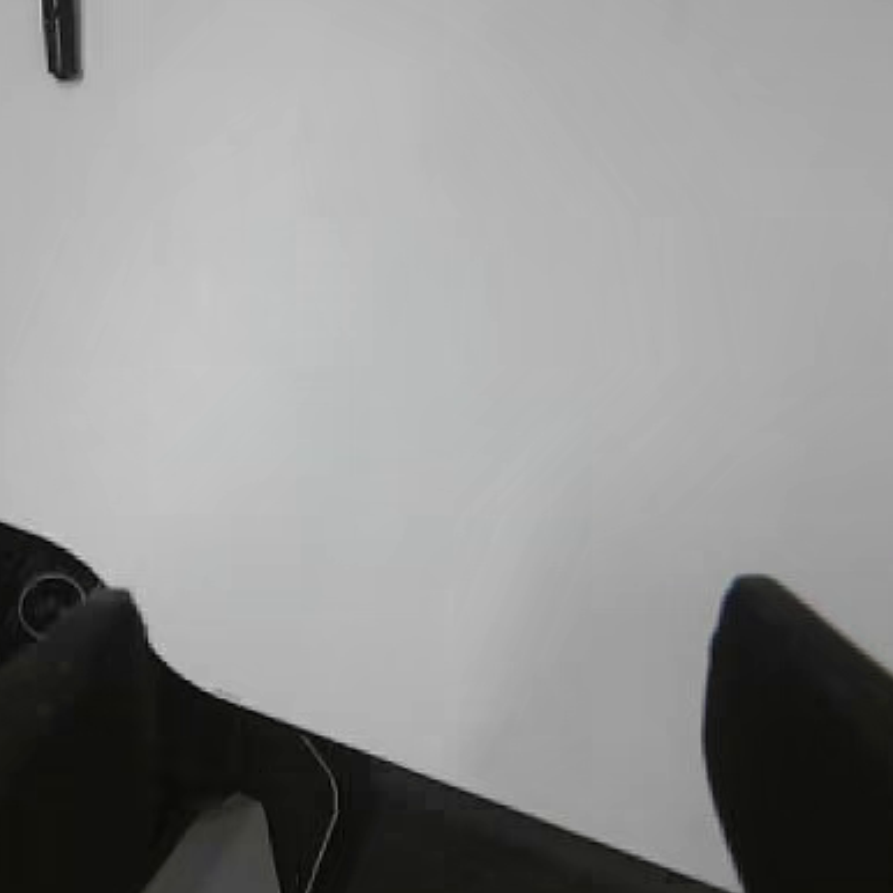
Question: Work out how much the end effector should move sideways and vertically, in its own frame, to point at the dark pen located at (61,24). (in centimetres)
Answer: left by 10.1 centimetres, up by 4.5 centimetres

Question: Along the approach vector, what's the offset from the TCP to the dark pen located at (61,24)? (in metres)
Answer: approximately 0.243 metres

